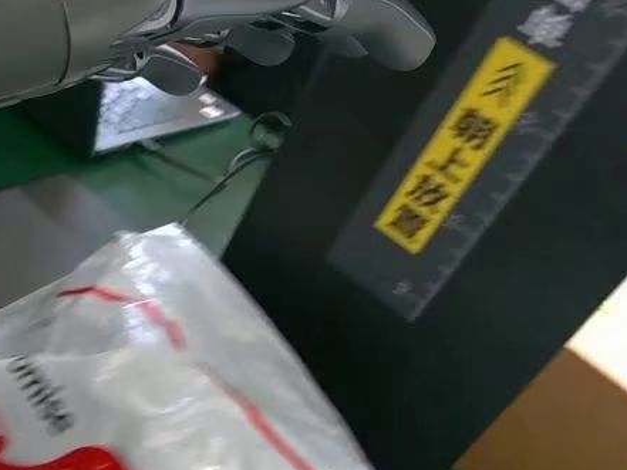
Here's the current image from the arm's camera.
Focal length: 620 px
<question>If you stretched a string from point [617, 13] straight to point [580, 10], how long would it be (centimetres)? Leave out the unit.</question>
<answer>1.2</answer>
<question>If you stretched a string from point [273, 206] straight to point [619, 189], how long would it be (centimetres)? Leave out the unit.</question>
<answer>15.4</answer>
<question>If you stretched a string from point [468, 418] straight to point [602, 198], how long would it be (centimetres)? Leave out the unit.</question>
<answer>11.7</answer>
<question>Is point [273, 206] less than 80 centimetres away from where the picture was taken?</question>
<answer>yes</answer>
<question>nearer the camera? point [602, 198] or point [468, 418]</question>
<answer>point [602, 198]</answer>
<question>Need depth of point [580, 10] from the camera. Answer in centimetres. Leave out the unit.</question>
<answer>21.8</answer>
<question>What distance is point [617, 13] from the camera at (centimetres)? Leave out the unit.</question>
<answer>21.3</answer>
